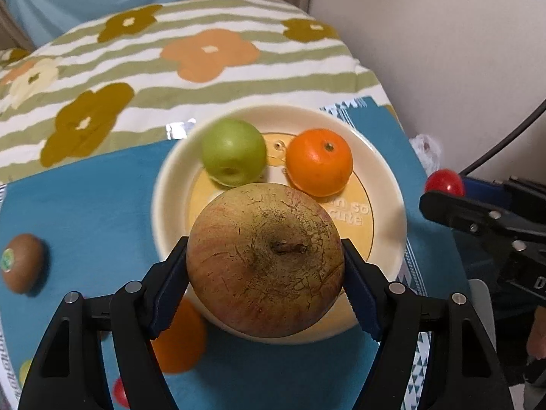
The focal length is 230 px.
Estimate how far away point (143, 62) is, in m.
0.54
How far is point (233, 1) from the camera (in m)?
0.77
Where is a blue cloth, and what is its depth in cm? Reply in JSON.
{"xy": [90, 206], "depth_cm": 17.3}
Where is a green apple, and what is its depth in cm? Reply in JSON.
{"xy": [234, 151], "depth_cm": 16.1}
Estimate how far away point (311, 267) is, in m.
0.08
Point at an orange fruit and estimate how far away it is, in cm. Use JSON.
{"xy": [181, 338], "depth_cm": 10.0}
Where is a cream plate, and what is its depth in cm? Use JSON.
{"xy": [389, 190], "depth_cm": 18.7}
